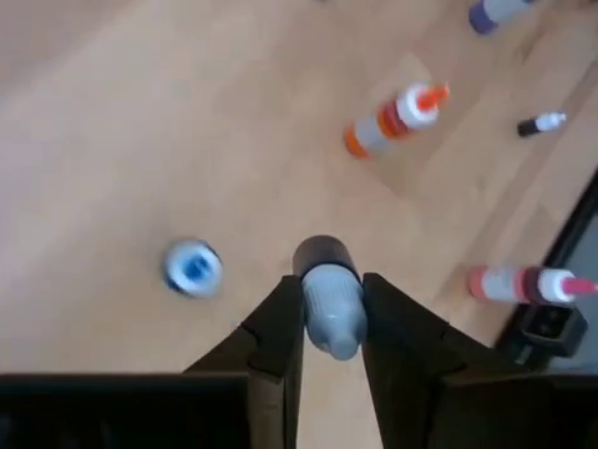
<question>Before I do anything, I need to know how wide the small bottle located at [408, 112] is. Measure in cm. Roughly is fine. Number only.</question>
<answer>3</answer>
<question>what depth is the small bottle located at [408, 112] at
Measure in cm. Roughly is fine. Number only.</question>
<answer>30</answer>
